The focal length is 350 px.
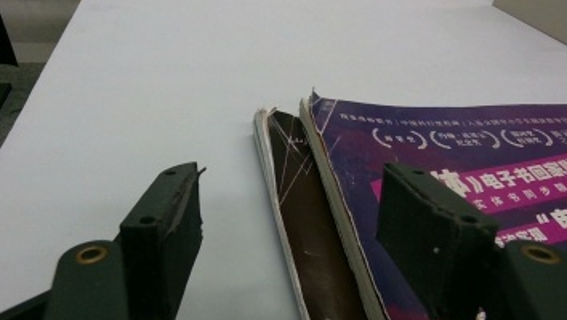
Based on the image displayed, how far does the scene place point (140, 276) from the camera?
0.066m

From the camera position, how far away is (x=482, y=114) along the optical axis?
214mm

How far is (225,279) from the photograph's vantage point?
129 mm

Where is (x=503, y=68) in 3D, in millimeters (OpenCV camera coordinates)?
(180, -76, 295)

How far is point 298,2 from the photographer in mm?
353

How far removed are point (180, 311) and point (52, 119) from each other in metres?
0.133

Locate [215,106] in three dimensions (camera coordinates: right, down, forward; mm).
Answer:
(-41, -32, 206)

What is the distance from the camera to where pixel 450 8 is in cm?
39.5

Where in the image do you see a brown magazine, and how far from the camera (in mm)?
[306,234], 138 mm

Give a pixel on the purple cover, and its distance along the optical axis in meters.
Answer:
(484,144), 0.192 meters

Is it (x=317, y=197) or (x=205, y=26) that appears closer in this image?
(x=317, y=197)

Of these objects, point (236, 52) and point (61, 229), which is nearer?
point (61, 229)

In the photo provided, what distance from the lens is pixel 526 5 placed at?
1.227ft

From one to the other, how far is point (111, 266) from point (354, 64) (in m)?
0.242

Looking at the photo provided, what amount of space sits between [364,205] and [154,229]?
0.313ft

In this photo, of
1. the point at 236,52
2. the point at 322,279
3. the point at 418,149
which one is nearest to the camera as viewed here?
the point at 322,279

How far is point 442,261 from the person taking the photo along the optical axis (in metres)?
0.073

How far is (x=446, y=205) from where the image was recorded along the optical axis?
0.077 m

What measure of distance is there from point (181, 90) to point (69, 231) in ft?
0.362
